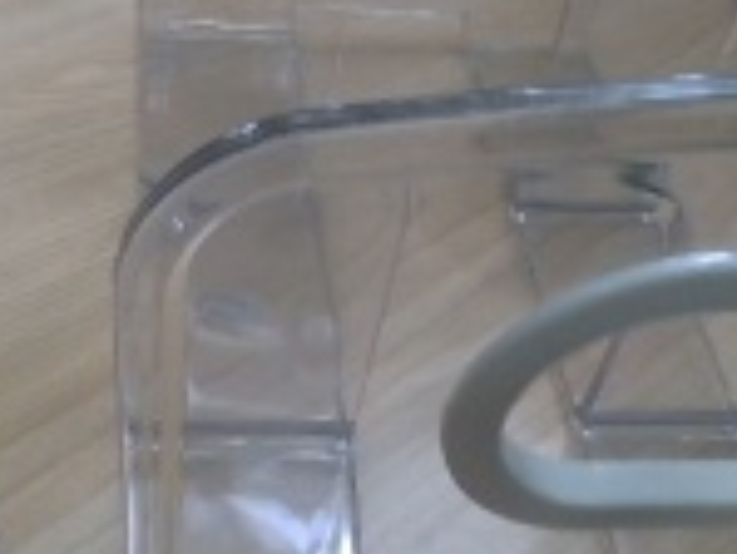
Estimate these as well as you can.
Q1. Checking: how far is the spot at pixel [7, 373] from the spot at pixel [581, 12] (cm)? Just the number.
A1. 24.2

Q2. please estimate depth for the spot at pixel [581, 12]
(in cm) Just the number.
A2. 38.9

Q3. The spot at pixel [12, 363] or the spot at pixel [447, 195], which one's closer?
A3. spot at pixel [12, 363]

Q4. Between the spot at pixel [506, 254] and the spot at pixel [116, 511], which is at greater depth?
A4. spot at pixel [506, 254]

